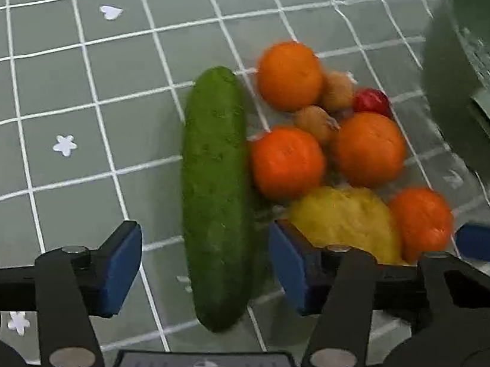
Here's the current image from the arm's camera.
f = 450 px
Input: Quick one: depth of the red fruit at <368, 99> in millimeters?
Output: It's 274 millimetres away.
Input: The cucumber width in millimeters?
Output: 35 millimetres wide.
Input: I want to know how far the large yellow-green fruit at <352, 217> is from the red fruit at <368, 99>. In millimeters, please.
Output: It comes to 102 millimetres.
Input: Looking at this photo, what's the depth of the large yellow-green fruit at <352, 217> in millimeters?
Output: The camera is 200 millimetres from the large yellow-green fruit at <352, 217>.
